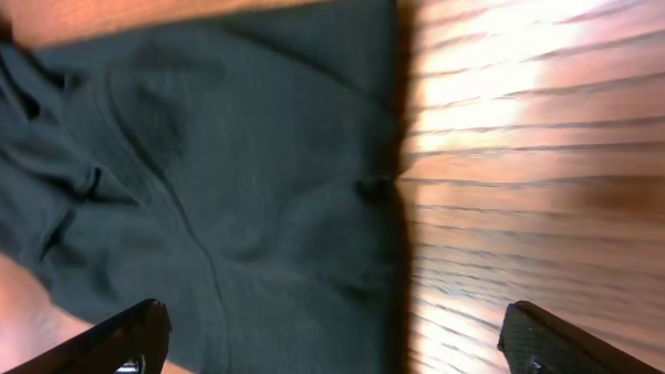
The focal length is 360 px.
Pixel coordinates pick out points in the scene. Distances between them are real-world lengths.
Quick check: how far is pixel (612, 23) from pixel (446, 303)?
4.5in

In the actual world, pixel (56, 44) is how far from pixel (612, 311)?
13.7in

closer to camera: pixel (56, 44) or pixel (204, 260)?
pixel (204, 260)

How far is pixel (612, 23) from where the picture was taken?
4.0in

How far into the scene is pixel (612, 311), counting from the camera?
4.7in

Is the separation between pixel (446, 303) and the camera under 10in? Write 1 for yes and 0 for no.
1

